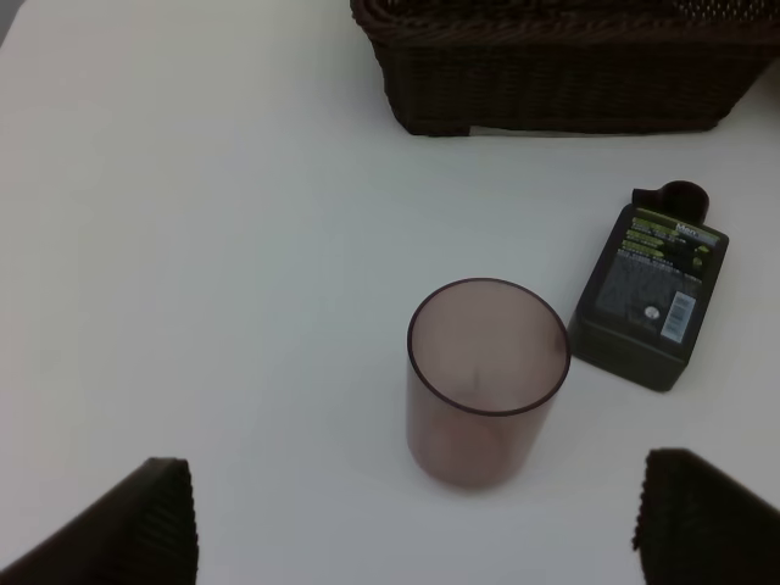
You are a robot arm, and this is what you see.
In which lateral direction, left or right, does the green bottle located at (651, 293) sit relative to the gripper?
Right

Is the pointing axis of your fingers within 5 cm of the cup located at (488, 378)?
No

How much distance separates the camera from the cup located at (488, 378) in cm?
36.4 cm

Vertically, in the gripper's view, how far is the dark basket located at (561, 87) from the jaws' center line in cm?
1.3 cm up

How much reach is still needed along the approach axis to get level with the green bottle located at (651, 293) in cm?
26.2 cm

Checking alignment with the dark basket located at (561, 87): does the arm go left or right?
Right

